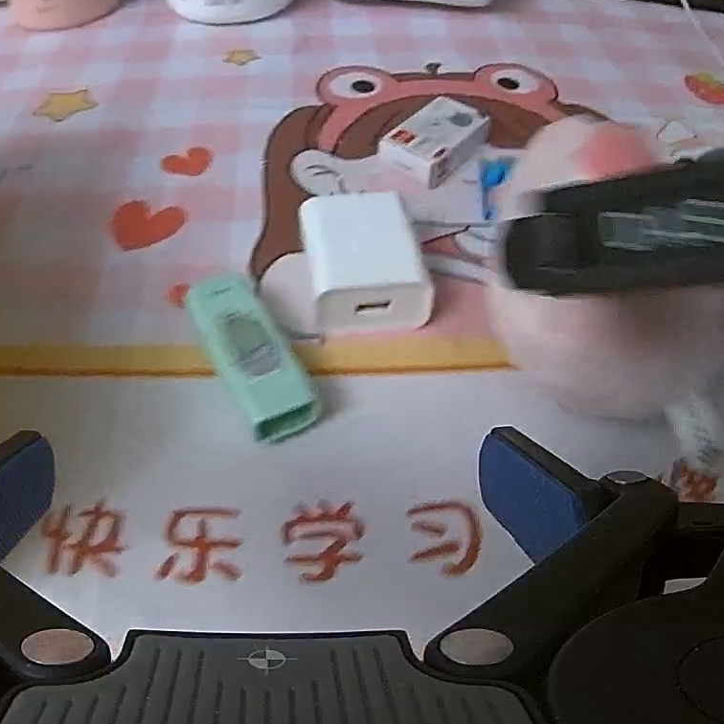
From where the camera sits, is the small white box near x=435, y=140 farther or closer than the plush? farther
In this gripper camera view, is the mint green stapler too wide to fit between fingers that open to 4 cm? no
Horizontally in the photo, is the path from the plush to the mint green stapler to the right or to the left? left
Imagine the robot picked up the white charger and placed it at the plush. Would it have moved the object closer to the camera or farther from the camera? closer
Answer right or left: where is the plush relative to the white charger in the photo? right
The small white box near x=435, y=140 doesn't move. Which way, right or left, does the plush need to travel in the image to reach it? left
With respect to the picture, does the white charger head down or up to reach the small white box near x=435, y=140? up
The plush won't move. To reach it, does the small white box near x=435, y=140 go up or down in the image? down
